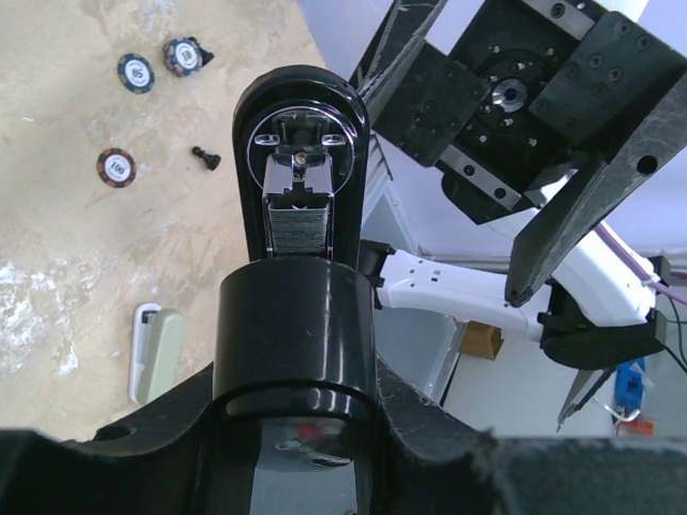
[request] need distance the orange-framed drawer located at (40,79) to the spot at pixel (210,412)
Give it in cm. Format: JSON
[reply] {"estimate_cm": null}
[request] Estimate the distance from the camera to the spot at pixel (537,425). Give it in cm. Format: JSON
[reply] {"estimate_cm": 261.5}
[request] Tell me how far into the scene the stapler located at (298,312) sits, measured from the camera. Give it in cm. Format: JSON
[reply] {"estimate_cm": 9.6}
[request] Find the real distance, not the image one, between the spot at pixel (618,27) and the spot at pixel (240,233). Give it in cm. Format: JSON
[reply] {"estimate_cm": 47.8}
